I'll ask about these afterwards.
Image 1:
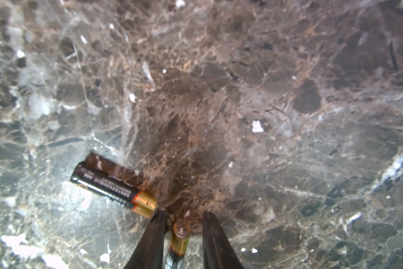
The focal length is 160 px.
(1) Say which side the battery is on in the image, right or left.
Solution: left
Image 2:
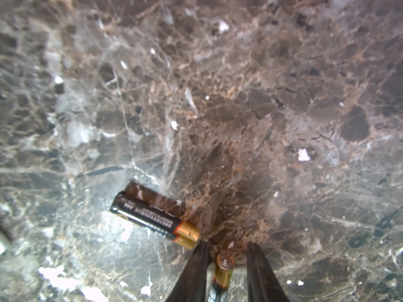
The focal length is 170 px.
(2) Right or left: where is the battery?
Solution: left
